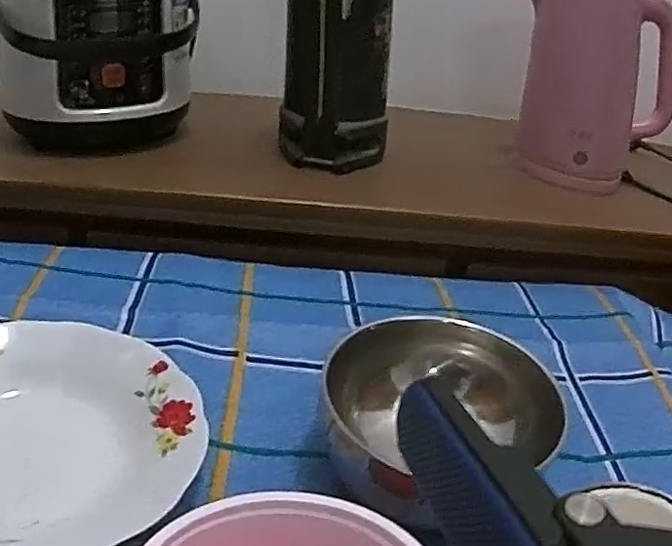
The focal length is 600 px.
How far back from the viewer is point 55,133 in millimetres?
527

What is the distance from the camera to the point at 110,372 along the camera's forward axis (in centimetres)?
32.1

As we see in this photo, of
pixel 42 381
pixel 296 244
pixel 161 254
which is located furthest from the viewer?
pixel 296 244

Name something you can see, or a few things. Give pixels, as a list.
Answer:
- small cup [641, 513]

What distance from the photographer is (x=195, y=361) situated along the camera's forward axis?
1.210 feet

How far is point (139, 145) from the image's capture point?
59.1cm

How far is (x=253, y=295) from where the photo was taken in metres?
0.445

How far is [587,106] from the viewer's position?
1.972ft

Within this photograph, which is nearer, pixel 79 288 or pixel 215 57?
pixel 79 288

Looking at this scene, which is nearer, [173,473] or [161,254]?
[173,473]

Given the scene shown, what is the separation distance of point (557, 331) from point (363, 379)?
0.218 m

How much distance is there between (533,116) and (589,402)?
1.208ft

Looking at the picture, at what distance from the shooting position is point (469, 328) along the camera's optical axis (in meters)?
0.344

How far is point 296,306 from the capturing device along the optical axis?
44.4 cm

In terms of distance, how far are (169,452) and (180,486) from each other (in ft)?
0.099

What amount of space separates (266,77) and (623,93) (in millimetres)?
507

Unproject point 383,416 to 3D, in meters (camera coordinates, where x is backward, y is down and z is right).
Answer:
(-0.323, 0.078, 0.029)

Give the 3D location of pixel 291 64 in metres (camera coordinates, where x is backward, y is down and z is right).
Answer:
(-0.570, -0.206, -0.038)
